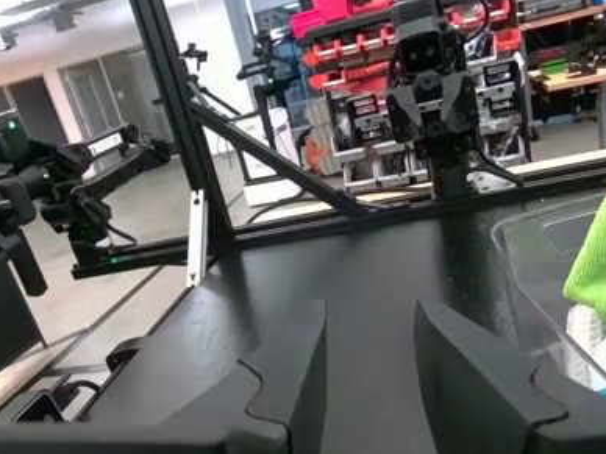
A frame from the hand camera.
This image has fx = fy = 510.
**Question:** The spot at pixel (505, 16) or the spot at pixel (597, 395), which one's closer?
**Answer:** the spot at pixel (597, 395)

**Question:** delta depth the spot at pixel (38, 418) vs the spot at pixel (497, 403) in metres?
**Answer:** around 0.34 m

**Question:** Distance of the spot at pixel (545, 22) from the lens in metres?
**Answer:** around 3.39 m

